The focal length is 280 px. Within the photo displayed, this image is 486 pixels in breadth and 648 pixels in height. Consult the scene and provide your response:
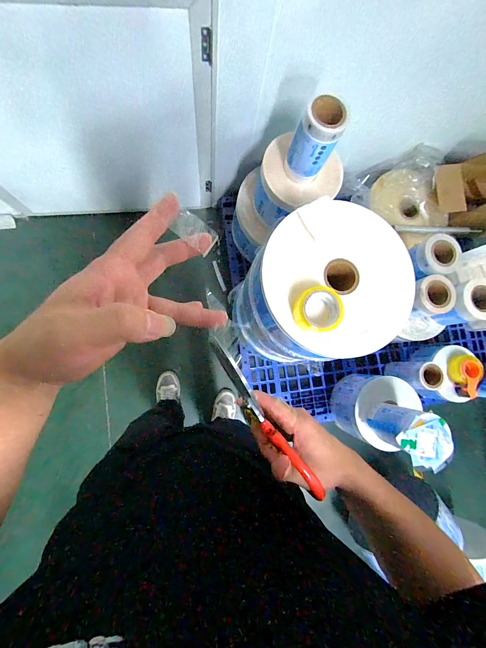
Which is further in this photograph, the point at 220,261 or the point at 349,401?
the point at 220,261

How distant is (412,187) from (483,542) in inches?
56.30

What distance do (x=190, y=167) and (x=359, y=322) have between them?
2.970 feet

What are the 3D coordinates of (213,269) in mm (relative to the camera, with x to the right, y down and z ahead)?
(-152, -284, 1460)

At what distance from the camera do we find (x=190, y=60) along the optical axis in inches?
29.10

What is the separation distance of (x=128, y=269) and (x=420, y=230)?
4.349 feet

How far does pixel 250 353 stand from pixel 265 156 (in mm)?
763

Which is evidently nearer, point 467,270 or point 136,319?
point 136,319

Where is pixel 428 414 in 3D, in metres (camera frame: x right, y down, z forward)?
(0.550, 0.267, 0.827)

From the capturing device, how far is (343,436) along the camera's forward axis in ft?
3.994

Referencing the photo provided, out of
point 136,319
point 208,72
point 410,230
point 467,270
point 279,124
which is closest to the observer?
point 136,319

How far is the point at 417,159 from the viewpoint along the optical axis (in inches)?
45.49

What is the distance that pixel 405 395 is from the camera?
1066mm

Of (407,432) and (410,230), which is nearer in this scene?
(407,432)

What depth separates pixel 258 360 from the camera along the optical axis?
1.251 m

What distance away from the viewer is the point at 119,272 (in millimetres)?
189

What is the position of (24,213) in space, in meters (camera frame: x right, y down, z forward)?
(-0.977, -0.494, 1.250)

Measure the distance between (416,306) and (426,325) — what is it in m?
0.198

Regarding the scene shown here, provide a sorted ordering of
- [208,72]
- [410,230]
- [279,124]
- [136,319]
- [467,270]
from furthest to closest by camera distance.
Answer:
[410,230]
[467,270]
[279,124]
[208,72]
[136,319]

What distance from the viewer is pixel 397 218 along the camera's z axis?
118.0 centimetres

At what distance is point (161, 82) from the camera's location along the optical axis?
81.8 cm

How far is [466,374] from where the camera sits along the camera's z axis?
112.3cm

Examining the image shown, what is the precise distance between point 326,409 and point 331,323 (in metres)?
0.746
